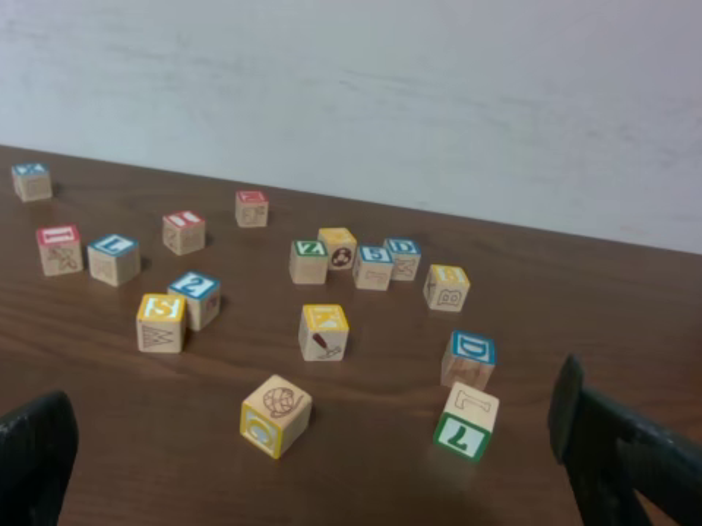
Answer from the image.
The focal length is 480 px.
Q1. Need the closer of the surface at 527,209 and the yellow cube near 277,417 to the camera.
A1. yellow cube near 277,417

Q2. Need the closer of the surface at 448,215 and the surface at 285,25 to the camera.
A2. surface at 285,25

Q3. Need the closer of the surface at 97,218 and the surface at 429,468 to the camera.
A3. surface at 429,468

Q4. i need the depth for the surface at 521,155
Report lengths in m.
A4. 0.587

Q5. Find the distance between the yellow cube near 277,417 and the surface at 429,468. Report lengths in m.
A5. 0.101

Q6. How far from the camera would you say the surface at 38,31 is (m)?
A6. 0.509

